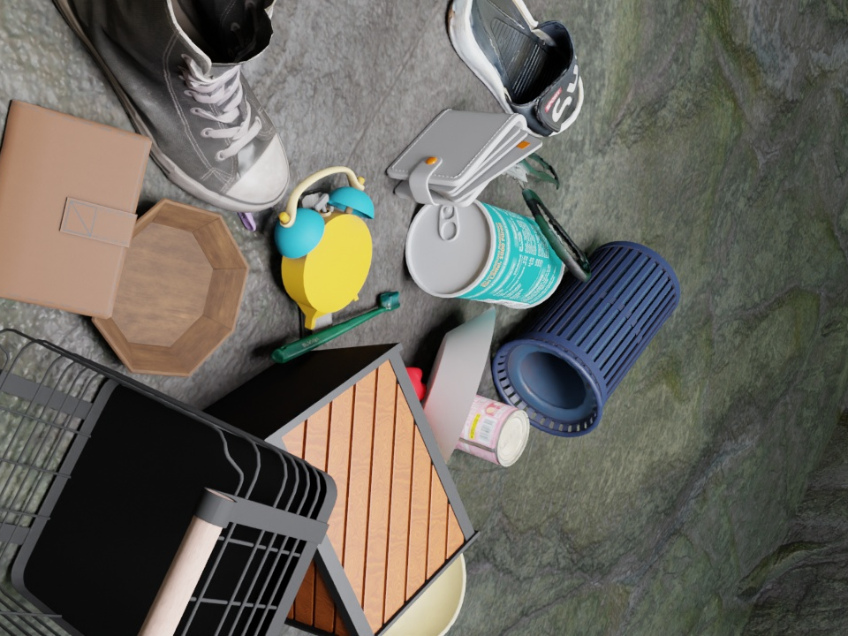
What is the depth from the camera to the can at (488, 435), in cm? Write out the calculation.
Edge pixels: (466, 421), (526, 444)
Actual size parallel to the image plane ≈ 7.3 cm
Size in the image = √((526 − 466)² + (444 − 421)²) = 64 px
Focal length ≈ 810 px
Distance = focal length × actual size ÷ size in the image = 810 × 7.3 ÷ 64 = 92.4 cm
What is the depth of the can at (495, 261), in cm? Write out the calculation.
Edge pixels: (405, 242), (565, 265)
Actual size parallel to the image plane ≈ 16.3 cm
Size in the image = √((565 − 405)² + (265 − 242)²) = 162 px
Distance = focal length × actual size ÷ size in the image = 810 × 16.3 ÷ 162 = 81.5 cm
